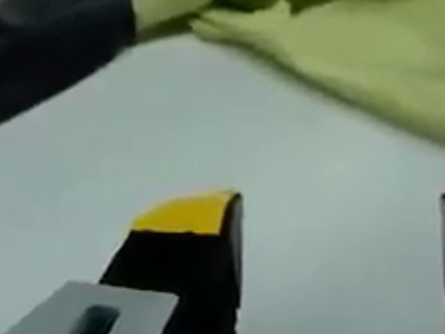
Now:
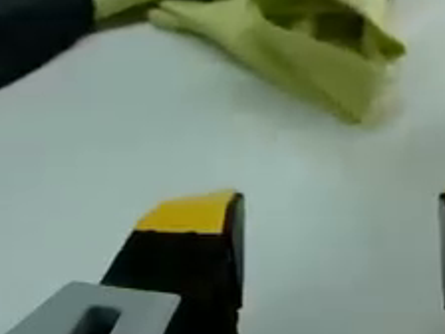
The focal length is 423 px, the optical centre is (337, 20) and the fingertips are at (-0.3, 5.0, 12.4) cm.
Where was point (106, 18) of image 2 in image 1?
[148, 30]
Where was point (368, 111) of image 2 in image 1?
[410, 117]
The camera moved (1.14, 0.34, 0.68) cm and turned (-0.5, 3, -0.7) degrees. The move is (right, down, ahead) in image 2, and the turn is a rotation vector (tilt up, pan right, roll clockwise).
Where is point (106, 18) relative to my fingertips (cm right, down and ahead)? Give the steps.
Same point in image 1: (148, 30)
Lens distortion: too large to triangulate
Depth by eye ~ 24.5 cm
Right of the camera ~ -15.0 cm
Down from the camera ~ -0.1 cm
Offset = (right, down, depth) - fingertips = (-15.0, -0.1, 24.5) - (-0.3, 5.0, 12.4) = (-14.7, -5.1, 12.1) cm
Would the fingertips close on that exact spot? no
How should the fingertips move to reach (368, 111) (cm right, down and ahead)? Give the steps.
Same point in image 1: (410, 117)
Lens distortion: too large to triangulate
Depth by eye ~ 23.2 cm
Right of the camera = (x - centre x) * depth / focal length = (368 - 337) * 23.2 / 423 = 1.7 cm
Down from the camera = (y - centre y) * depth / focal length = (111 - 20) * 23.2 / 423 = 5.0 cm
Offset = (right, down, depth) - fingertips = (1.7, 5.0, 23.2) - (-0.3, 5.0, 12.4) = (2.0, 0.0, 10.8) cm
Would the fingertips close on that exact spot? no
